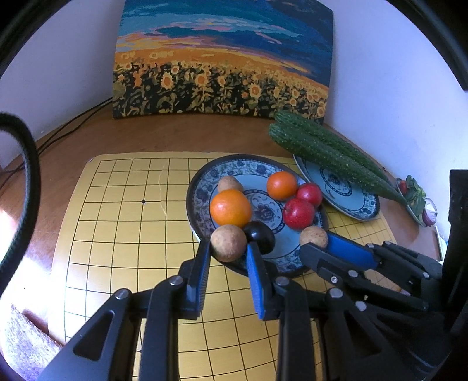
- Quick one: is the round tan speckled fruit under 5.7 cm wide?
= yep
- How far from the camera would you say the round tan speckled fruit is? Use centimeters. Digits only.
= 11
